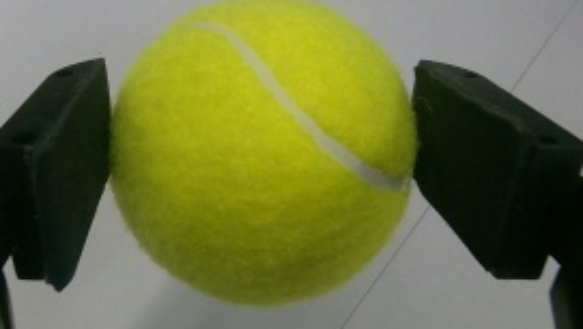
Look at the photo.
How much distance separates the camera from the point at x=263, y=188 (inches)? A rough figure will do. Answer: 3
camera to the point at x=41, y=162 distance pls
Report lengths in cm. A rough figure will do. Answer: 7
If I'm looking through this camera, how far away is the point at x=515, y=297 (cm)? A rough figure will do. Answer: 22
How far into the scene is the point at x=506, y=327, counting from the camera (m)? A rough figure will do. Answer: 0.22
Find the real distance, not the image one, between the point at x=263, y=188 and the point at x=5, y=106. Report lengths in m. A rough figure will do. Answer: 0.19
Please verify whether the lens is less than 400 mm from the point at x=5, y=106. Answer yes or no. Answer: yes
